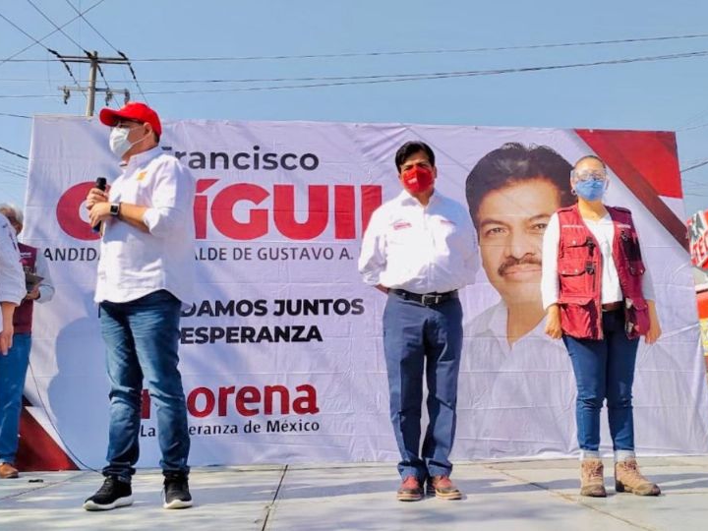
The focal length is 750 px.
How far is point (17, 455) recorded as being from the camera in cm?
456

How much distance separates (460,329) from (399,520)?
1.05 meters

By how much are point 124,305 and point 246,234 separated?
1.76m

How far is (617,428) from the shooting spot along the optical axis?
3325mm

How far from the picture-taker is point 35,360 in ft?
15.2

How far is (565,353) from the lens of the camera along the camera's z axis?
492cm

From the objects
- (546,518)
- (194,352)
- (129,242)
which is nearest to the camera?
(546,518)

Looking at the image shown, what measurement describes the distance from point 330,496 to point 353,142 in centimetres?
252

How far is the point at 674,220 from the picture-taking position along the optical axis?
203 inches

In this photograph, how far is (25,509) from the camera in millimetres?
3101

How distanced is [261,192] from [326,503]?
2.39 meters

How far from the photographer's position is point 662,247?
5.11m

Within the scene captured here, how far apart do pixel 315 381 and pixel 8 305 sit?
197 cm

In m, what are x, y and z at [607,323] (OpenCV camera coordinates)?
(1.12, 0.25, 3.31)

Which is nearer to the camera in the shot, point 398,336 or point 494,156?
point 398,336

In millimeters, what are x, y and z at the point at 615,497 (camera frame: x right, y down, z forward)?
(1095, 971, 3140)

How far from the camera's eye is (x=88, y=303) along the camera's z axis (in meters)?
4.68

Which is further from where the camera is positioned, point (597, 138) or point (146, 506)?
point (597, 138)

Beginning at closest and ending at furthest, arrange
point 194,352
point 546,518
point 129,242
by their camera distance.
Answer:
point 546,518 < point 129,242 < point 194,352

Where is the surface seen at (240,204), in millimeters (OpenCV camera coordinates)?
(-730, -396, 4879)

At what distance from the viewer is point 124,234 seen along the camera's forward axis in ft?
10.3

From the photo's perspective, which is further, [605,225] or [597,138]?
[597,138]

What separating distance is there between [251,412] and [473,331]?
1.51m
